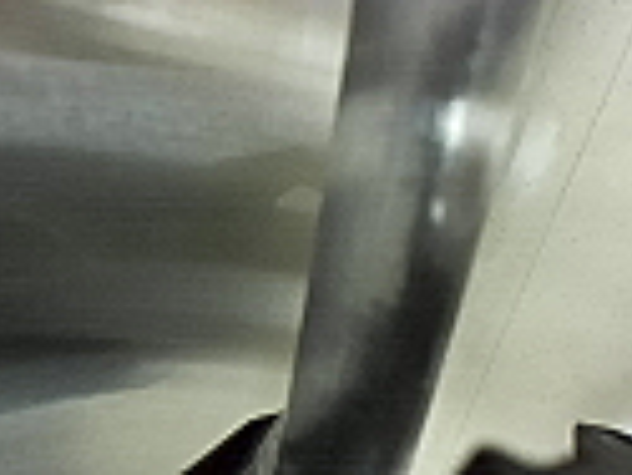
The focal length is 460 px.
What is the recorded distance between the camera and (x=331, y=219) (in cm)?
9.5

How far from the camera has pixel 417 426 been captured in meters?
0.113

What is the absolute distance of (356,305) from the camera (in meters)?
0.094

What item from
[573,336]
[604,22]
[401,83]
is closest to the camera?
[401,83]

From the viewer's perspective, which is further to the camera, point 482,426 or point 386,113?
point 482,426

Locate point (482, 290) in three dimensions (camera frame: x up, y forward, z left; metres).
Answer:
(-0.089, 0.739, -0.278)

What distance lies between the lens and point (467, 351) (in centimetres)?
76.5

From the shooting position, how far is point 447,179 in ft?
0.290

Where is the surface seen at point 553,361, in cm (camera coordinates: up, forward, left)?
(-21.9, 76.9, -41.8)

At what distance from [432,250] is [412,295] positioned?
0.41 inches

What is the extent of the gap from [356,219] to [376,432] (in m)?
0.051

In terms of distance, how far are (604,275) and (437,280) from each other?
75.9 centimetres

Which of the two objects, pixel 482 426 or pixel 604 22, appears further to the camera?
pixel 482 426

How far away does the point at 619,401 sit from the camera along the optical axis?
742 mm

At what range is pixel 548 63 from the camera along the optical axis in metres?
0.665

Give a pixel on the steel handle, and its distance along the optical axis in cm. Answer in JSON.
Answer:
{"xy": [401, 229], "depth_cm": 8.8}

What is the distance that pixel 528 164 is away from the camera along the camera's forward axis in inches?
27.87
